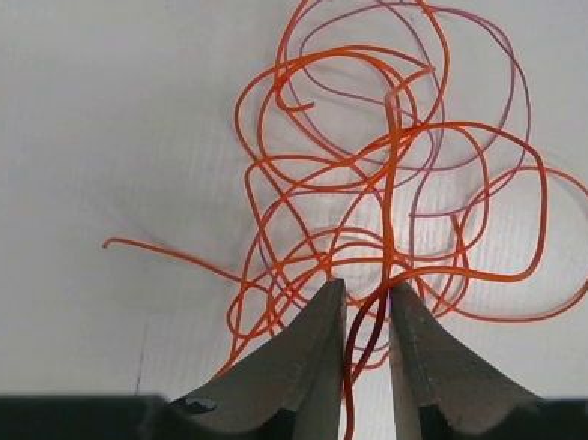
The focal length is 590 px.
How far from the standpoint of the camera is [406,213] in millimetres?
276

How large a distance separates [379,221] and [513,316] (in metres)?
0.083

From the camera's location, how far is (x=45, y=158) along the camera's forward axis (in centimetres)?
26.9

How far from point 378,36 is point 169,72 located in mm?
96

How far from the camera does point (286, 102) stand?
10.67 inches

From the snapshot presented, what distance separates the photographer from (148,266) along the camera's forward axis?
0.893 ft

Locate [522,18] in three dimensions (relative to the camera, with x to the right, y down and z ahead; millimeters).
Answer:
(110, -98, 274)

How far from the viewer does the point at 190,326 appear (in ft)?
0.899

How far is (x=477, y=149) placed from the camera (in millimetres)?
276

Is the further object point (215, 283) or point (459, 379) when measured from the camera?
point (215, 283)

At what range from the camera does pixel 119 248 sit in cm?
27.1

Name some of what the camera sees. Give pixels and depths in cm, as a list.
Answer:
- worktop (38, 81): 26.7 cm

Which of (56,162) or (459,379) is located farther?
(56,162)

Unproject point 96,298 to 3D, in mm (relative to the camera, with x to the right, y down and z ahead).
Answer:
(-86, 34, 272)

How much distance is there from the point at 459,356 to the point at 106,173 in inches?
8.35

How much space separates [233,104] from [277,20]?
0.141 ft

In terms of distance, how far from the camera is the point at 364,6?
10.66 inches

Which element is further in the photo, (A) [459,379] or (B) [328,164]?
(B) [328,164]
